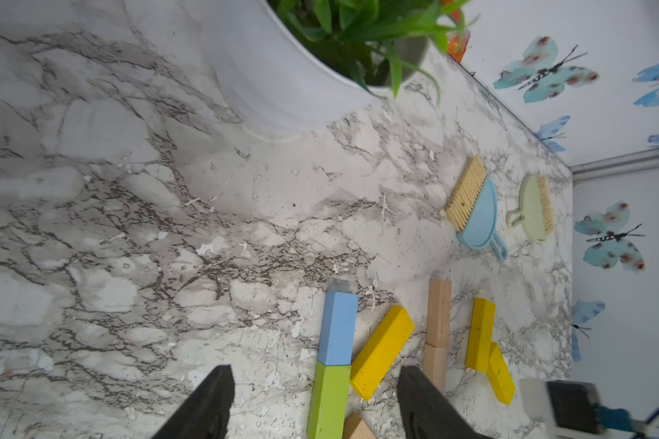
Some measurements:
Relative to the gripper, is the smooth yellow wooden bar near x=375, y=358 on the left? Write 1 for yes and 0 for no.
0
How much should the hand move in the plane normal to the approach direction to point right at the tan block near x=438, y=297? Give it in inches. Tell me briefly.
Go 6 inches to the right and 5 inches down.
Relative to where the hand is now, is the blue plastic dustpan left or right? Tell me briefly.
It's right for the blue plastic dustpan.
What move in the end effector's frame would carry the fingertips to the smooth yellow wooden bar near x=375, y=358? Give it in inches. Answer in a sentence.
It's 2 inches to the right, 5 inches down and 4 inches forward.
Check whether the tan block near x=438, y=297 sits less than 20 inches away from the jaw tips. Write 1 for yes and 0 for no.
1
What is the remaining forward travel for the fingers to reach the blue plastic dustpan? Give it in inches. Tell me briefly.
Still 11 inches.
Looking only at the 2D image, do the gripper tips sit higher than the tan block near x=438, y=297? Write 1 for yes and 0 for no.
0.
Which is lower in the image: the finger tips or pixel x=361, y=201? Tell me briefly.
The finger tips are lower in the image.
